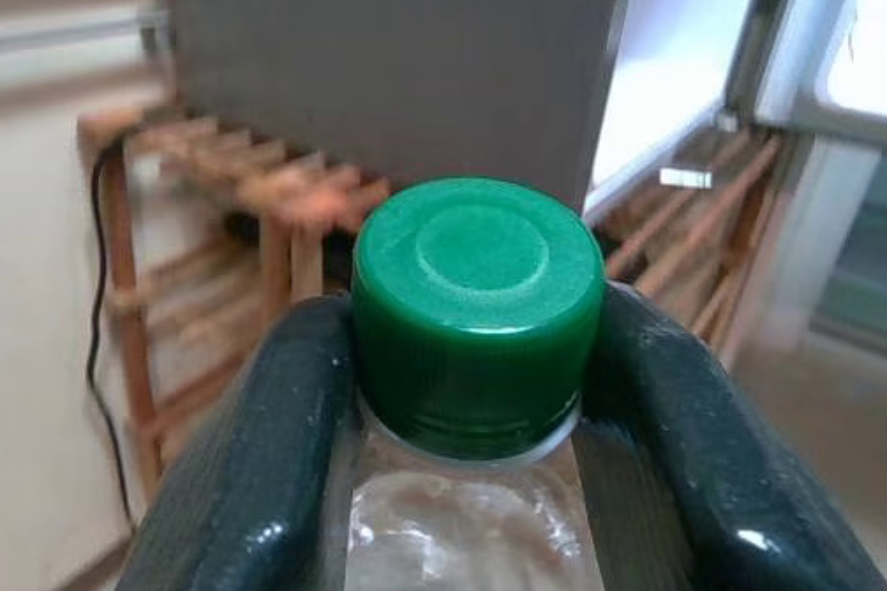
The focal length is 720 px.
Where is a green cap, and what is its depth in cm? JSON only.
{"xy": [478, 272], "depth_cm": 7.8}
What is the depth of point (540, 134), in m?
0.467
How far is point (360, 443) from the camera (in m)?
0.085
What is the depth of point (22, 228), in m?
0.622
